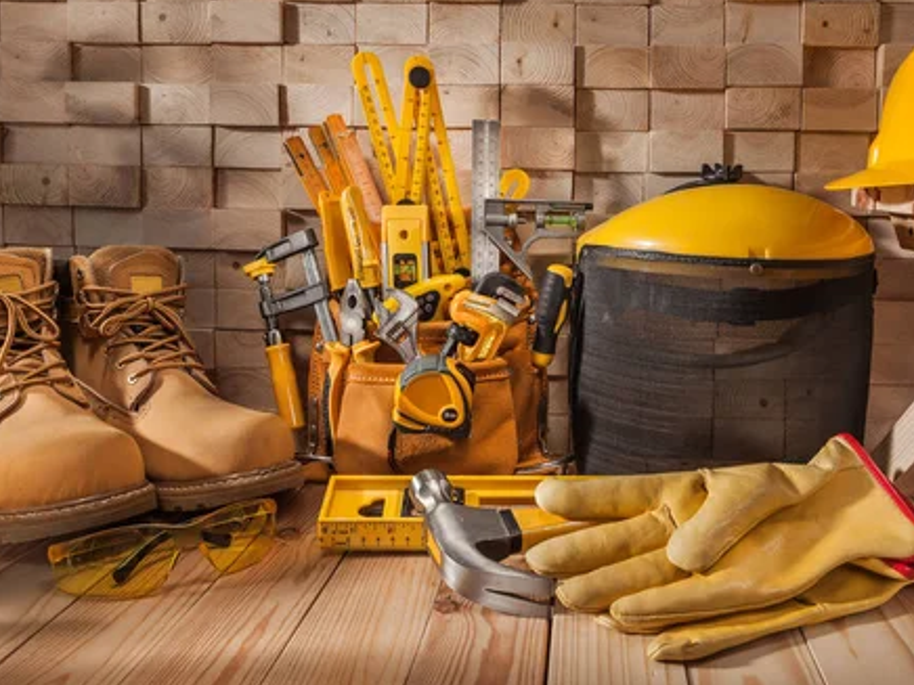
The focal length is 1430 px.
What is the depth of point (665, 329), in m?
1.123
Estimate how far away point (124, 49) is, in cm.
132.2
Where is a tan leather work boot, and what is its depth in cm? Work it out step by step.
Position in the image: (166, 384)
Edge pixels: (78, 256), (246, 497)
Size in pixels = √((246 - 78)² + (497 - 256)²) = 294 px
True size ≈ 23.7 cm
Distance from the camera = focal length · true size / size in pixels = 1430 · 23.7 / 294 = 115.3 cm
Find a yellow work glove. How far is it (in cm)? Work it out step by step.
Position in the image: (724, 537)
Edge pixels: (531, 562), (912, 512)
Size in pixels = √((912 - 531)² + (562 - 512)²) = 384 px
True size ≈ 26.2 cm
Distance from the camera = focal length · true size / size in pixels = 1430 · 26.2 / 384 = 97.6 cm
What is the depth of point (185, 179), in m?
1.326
